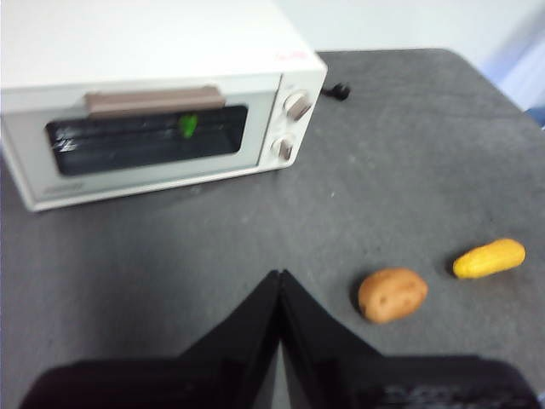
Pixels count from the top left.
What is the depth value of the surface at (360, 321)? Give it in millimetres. 498 millimetres
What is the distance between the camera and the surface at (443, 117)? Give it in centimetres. 85.9 centimetres
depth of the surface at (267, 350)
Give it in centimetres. 9.8 centimetres
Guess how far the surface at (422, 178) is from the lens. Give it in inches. 27.9 inches
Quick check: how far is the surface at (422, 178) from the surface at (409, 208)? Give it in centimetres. 9.0 centimetres
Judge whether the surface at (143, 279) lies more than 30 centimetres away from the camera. yep
